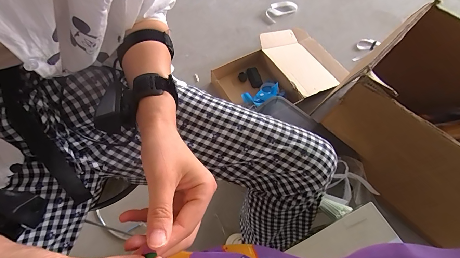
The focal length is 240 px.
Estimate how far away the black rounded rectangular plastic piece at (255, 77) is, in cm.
108.6
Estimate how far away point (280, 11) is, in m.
1.262
